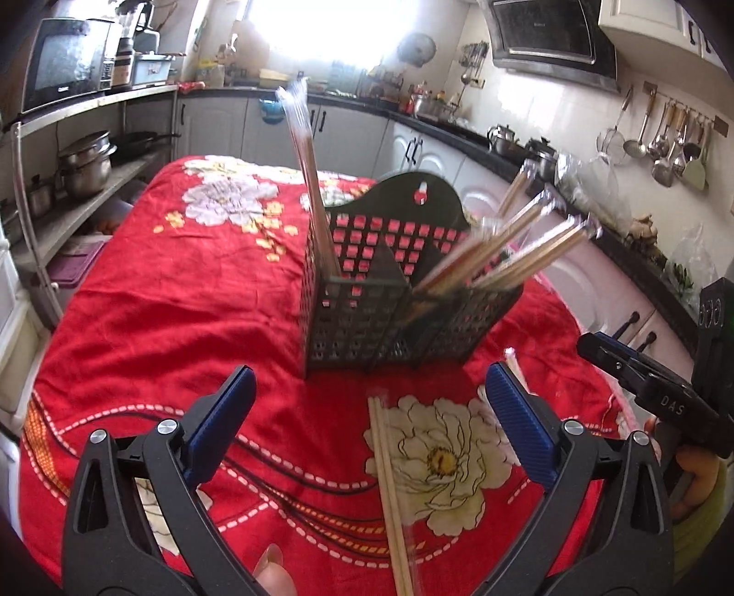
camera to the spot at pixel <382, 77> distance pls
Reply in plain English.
About 1630 mm from the camera.
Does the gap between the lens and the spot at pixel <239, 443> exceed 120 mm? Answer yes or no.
Yes.
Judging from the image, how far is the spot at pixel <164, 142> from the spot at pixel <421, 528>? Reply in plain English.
About 1732 mm, straight-line.
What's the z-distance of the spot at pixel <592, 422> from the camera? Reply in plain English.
It's roughly 241 mm from the lens.
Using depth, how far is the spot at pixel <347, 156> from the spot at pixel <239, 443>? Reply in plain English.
~1684 mm
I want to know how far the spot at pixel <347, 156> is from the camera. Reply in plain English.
The depth is 1572 mm.
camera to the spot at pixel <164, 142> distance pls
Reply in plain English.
Around 1061 mm.
